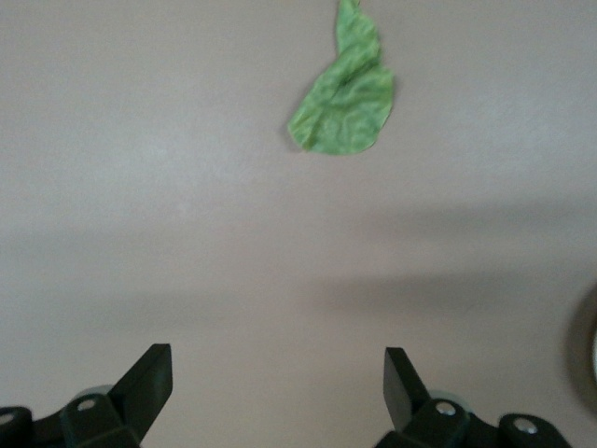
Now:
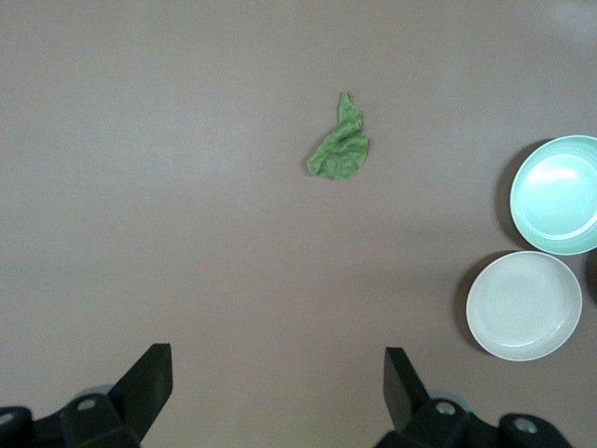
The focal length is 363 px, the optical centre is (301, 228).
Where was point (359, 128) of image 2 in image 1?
[375, 56]
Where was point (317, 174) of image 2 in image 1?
[308, 146]
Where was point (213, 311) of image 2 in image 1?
hidden
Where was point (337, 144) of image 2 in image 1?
[338, 89]
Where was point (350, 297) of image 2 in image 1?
[381, 352]
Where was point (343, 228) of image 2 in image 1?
[361, 236]
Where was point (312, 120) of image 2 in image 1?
[293, 54]
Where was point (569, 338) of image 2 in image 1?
out of view
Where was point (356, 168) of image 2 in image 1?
[376, 130]
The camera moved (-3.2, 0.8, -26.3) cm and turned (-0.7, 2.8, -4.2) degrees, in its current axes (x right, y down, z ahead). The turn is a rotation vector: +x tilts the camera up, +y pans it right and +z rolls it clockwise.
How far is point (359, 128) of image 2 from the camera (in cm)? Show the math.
In image 1: (375, 56)
Lens distortion: small
Corrected for the turn = (375, 56) rotated by (0.7, -2.8, 4.2) degrees = (370, 57)
Parallax in y = 57 − 128 = -71 px
Pixels from centre = 57 − 228 = -171 px
Depth = (focal length × move down − pixels from centre × move ahead) ÷ parallax = (363 × 0.8 − (-171) × (-26.3)) ÷ (-71) = (290.4 − 4497.3) ÷ (-71) = -4206.9 ÷ (-71) = 59.3 cm
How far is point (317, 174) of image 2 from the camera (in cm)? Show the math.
In image 1: (308, 146)
Lens distortion: small
Corrected for the turn = (308, 146) rotated by (0.7, -2.8, 4.2) degrees = (296, 141)
Parallax in y = 141 − 174 = -33 px
Pixels from centre = 141 − 228 = -87 px
Depth = (focal length × move down − pixels from centre × move ahead) ÷ parallax = (363 × 0.8 − (-87) × (-26.3)) ÷ (-33) = (290.4 − 2288.1) ÷ (-33) = -1997.7 ÷ (-33) = 60.5 cm
